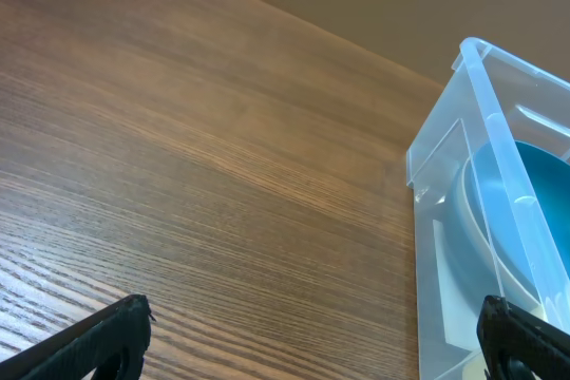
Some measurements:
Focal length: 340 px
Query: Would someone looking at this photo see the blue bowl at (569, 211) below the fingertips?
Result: no
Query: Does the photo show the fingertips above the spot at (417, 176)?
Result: no
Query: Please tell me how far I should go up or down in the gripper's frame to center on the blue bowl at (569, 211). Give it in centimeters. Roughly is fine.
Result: 10 cm down
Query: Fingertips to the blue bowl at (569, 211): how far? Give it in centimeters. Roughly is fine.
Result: around 37 cm
